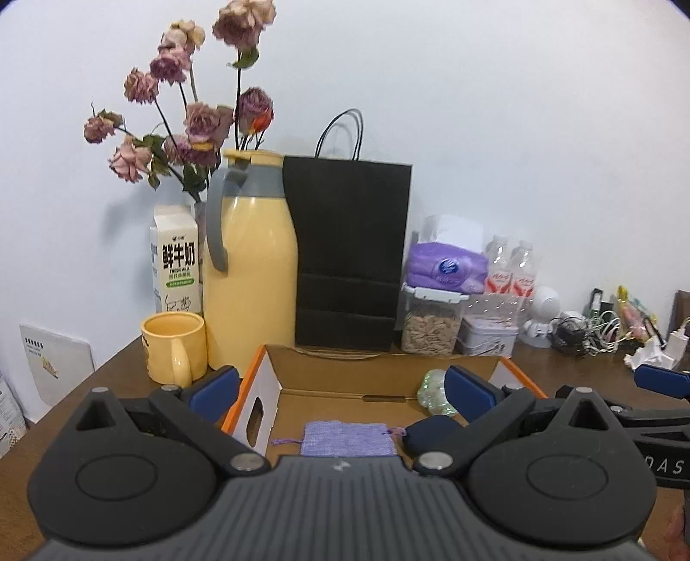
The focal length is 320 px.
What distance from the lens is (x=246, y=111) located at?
40.1cm

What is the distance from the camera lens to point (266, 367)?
0.373 meters

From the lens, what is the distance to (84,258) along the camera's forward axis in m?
0.647

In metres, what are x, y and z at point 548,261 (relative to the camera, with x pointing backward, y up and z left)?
(-0.640, 0.064, -0.478)

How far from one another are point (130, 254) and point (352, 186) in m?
0.545

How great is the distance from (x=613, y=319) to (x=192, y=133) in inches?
37.61

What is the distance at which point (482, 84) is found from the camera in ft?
1.783

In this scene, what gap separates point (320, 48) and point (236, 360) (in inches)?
24.15

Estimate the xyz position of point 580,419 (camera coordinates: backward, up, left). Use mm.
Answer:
(-74, -41, -74)

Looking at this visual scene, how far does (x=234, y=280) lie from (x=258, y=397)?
153 millimetres

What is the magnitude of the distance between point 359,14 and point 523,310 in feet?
2.438

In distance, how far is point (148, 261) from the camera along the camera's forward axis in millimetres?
649

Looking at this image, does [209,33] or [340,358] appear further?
[209,33]

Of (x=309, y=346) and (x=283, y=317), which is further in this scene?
(x=309, y=346)

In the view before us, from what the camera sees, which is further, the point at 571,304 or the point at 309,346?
the point at 571,304

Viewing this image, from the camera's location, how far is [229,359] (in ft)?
1.379

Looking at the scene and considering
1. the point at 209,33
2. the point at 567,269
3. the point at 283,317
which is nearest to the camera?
the point at 283,317

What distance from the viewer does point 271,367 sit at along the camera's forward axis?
38.7 centimetres

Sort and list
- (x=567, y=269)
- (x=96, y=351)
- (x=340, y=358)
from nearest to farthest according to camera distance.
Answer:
(x=340, y=358), (x=567, y=269), (x=96, y=351)

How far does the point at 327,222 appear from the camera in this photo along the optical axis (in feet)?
1.731

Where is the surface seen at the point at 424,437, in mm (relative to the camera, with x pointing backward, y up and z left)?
(-305, -156, -85)

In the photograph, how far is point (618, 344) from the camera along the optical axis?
58.0 centimetres

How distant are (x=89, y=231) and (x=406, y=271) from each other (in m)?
0.771
